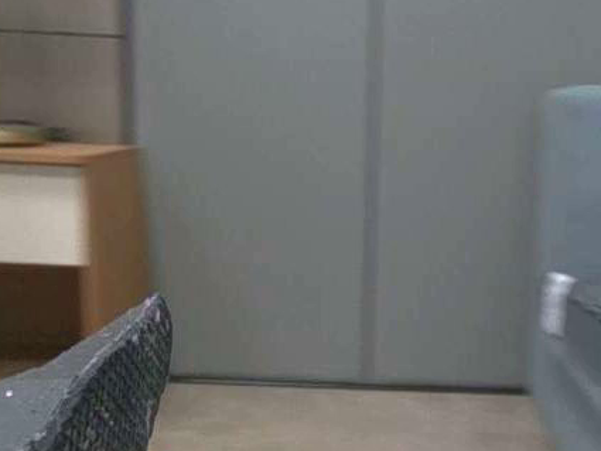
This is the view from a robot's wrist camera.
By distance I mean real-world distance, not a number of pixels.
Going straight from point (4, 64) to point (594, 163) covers 128 centimeters.
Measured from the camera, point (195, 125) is 160 centimeters away.
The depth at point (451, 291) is 158 centimeters.
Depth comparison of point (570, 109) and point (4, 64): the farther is point (4, 64).
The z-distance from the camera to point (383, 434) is 140 centimeters.
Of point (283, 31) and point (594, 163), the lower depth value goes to point (594, 163).
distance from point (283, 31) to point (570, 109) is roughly 63 centimeters
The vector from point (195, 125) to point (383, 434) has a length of 67 centimeters.
